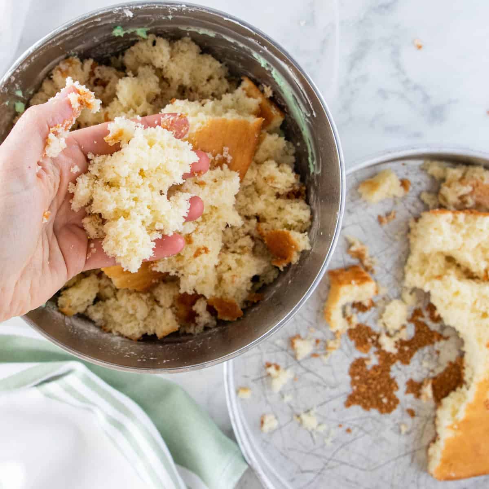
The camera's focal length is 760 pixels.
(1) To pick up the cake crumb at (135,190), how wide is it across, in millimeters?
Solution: 70 millimeters.
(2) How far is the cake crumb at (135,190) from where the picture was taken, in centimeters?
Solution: 38.3 centimeters.
